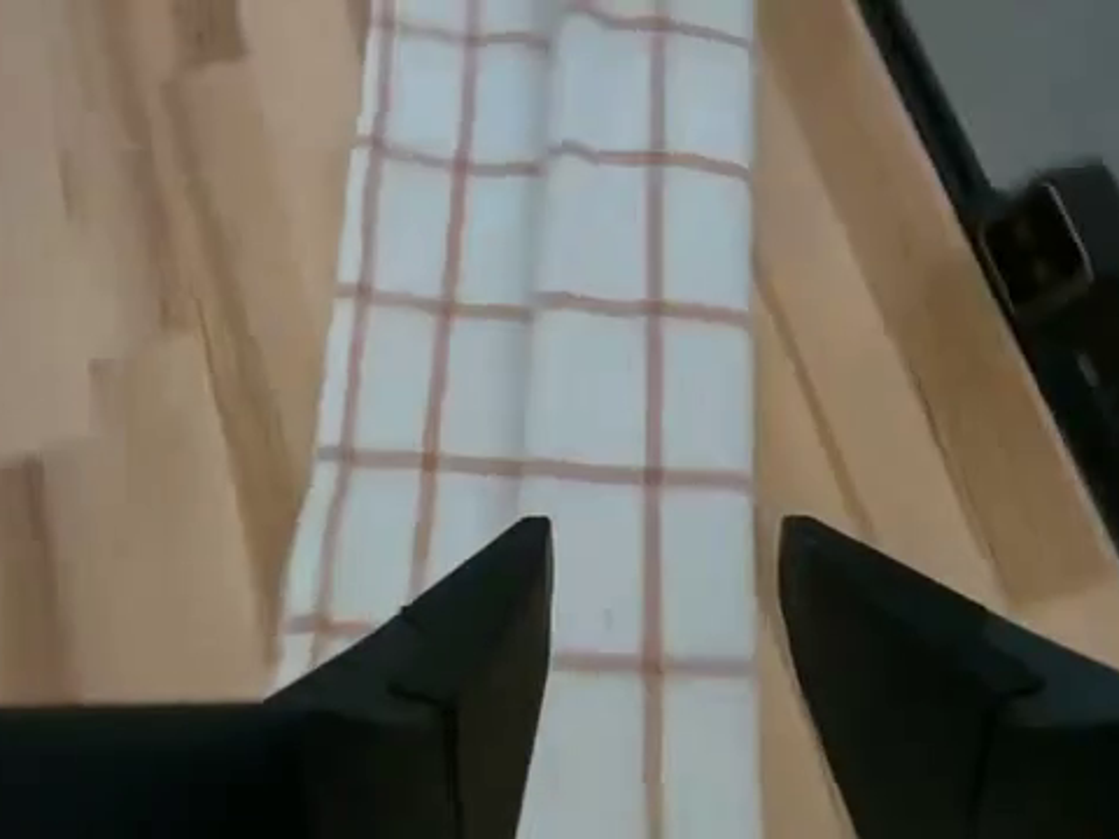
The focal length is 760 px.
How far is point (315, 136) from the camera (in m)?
0.337
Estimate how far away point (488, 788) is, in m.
0.069
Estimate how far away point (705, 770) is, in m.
0.274
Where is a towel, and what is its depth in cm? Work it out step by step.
Location: (602, 350)
Endpoints: (318, 419), (751, 419)
Size in pixels = 751 - 318 = 433 px
Physical size ≈ 17.4 cm
Depth = focal length * physical size / size in pixels = 760 * 17.4 / 433 = 30.5 cm
